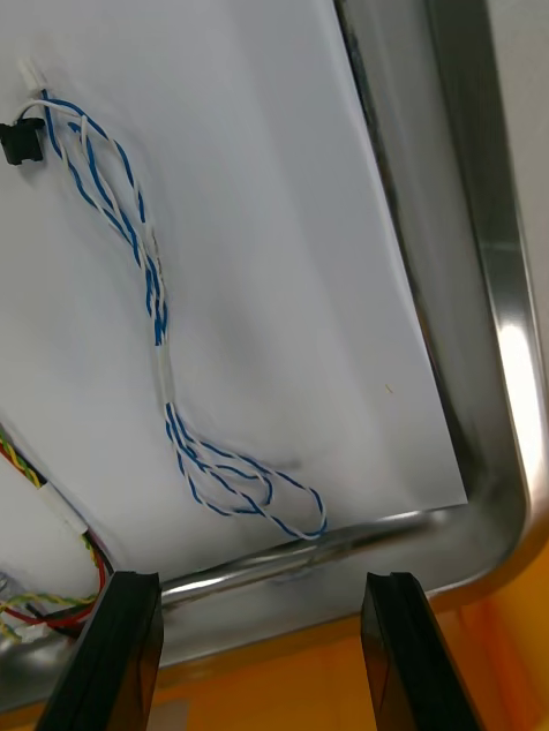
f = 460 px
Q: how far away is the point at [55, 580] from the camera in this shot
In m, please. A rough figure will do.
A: It's roughly 0.18 m from the lens.
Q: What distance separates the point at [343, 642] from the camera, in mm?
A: Around 168 mm.
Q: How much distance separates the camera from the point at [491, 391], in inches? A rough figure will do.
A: Somewhere near 5 in.
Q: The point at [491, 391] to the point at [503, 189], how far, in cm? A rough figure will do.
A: Just about 6 cm.
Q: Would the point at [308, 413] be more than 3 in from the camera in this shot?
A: yes
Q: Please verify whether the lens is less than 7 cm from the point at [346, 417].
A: no
